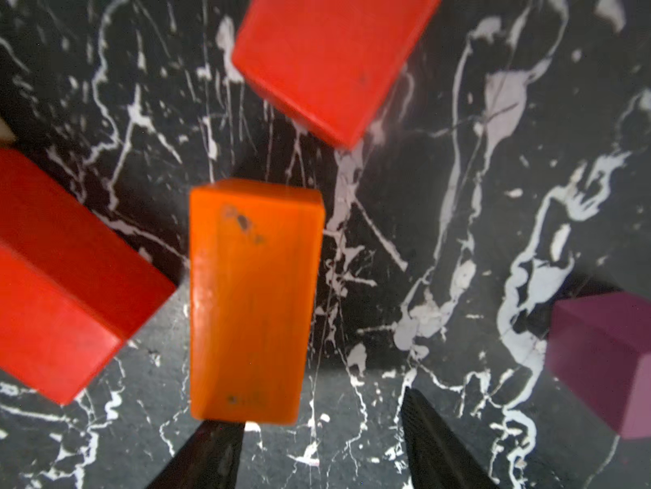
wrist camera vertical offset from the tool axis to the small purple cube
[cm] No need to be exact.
up: 3 centimeters
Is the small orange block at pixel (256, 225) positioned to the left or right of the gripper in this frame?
left
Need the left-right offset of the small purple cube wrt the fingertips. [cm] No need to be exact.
right: 8 centimeters
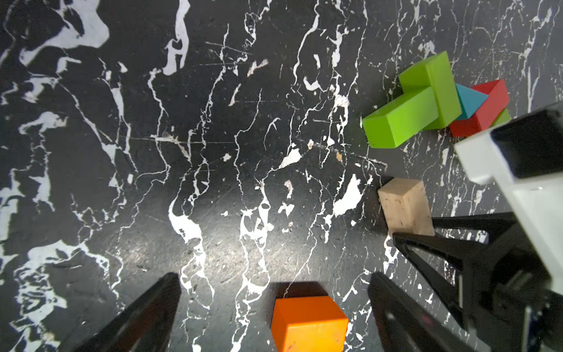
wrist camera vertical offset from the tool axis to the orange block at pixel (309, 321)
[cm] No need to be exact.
down: 8 centimeters
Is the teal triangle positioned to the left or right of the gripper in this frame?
right
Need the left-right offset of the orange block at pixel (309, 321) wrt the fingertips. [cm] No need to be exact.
right: 3 centimeters
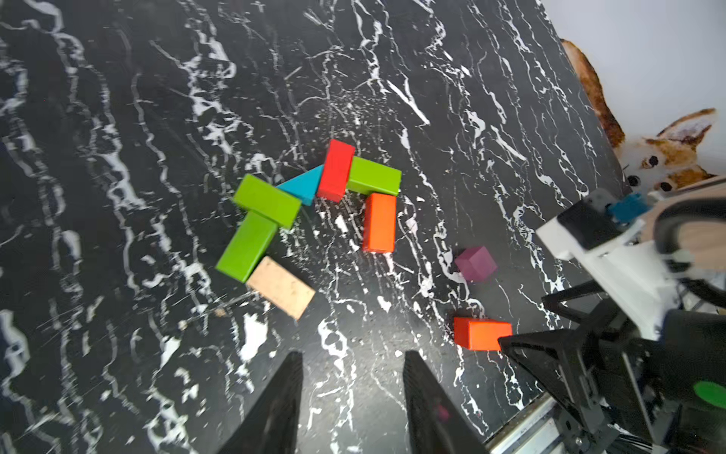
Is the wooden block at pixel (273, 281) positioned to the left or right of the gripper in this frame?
left
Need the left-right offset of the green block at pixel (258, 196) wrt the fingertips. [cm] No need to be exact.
left: 9 centimeters
